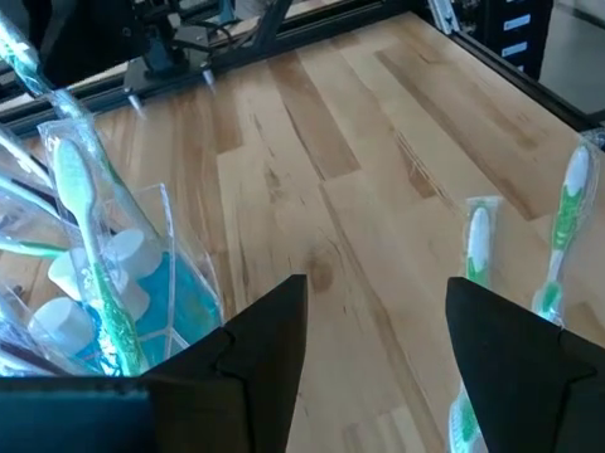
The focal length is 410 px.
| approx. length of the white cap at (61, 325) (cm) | 2.9 |
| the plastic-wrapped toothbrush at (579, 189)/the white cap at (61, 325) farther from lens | plastic-wrapped toothbrush |
